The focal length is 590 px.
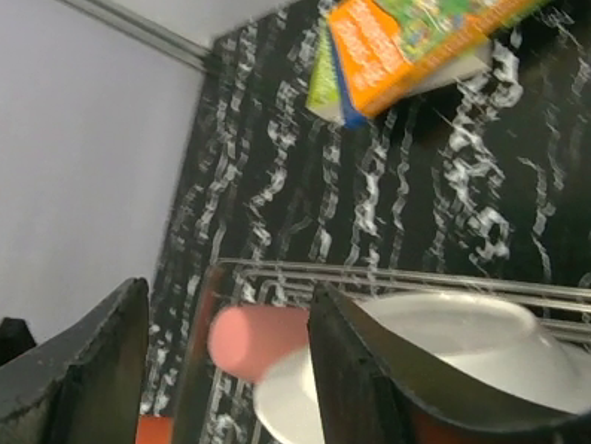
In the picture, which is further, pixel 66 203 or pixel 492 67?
pixel 66 203

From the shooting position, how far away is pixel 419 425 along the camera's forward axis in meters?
0.064

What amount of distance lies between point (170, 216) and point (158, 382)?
24.8 cm

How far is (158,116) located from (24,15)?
0.827 ft

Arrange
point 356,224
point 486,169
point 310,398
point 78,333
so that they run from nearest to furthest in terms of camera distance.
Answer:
point 78,333 → point 310,398 → point 486,169 → point 356,224

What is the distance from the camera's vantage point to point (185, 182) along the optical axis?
2.876 ft

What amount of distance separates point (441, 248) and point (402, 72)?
16.0cm

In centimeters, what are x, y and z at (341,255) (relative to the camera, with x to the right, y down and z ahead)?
(4.6, 3.4, 60.3)

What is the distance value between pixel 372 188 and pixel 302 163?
11.9 centimetres

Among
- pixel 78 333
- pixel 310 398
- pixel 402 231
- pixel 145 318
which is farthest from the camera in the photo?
pixel 402 231

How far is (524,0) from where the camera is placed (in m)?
0.480

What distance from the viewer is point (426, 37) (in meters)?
0.524

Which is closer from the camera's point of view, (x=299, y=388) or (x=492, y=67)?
(x=299, y=388)

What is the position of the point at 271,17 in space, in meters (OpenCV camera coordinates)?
(-0.035, -0.292, 0.829)

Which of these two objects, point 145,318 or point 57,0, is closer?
point 145,318

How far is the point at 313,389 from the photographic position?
1.057 ft

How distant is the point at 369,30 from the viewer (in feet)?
1.896

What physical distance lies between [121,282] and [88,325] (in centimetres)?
83.4

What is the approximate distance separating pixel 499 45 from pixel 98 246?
62.3cm

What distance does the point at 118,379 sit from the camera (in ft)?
0.357

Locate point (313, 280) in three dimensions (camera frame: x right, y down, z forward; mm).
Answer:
(18, 62, 621)

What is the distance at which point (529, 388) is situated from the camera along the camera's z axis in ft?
0.965

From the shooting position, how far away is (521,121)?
19.63 inches
